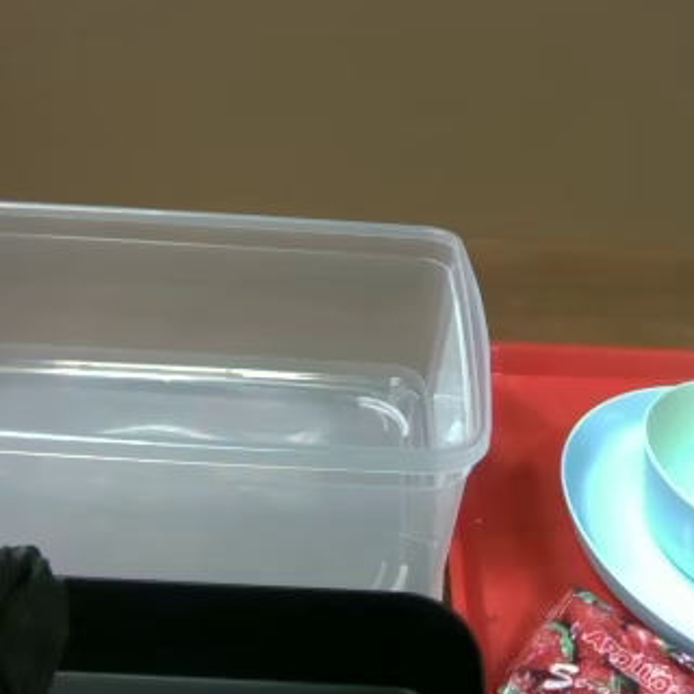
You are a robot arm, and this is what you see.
For the black tray at [189, 653] and the red tray at [517, 567], which is closer to the gripper's fingertips?
(A) the black tray (B) the red tray
(A)

Moving the gripper left: does that take it toward the red wrapper at [599, 671]?
(A) Yes (B) No
(B)

Down or up in the image: which way moves the gripper away from the red wrapper at [599, 671]?
(A) down (B) up
(B)

